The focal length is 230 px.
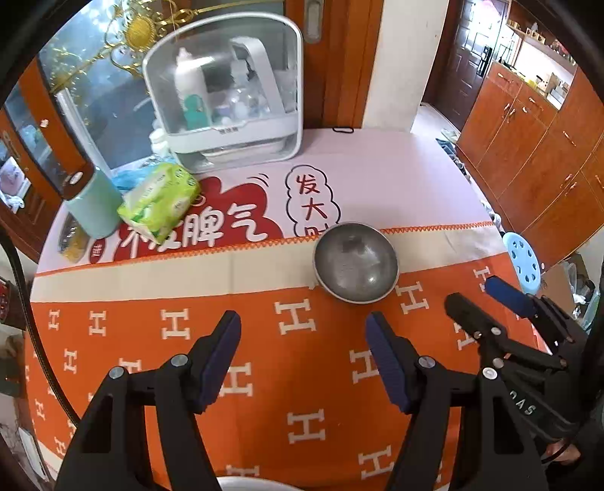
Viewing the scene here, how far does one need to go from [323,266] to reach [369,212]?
159 mm

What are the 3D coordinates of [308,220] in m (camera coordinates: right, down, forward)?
(0.013, -0.059, 0.374)

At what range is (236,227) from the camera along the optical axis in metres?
0.366

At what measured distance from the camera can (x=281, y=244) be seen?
0.349m

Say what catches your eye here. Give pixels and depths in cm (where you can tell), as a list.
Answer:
- green tissue pack [161,200]: 32.2 cm
- mint cup [94,208]
- white storage case [227,94]: 31.2 cm
- orange H-patterned tablecloth [264,359]: 27.3 cm

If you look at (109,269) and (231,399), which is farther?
(109,269)

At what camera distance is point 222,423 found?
22.9 centimetres

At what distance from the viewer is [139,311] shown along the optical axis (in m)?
0.292

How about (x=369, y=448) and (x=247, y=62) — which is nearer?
(x=369, y=448)

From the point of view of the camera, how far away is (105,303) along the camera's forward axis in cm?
29.2

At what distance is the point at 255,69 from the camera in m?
0.261

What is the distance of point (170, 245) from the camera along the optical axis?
1.142 feet

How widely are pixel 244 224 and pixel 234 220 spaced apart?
0.062ft

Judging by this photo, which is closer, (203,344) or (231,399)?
(203,344)

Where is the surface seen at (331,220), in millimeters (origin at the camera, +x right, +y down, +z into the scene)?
(50, -58, 373)

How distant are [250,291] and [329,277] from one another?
0.111 metres

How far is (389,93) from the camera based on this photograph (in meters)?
0.430

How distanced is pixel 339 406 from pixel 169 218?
1.232 ft
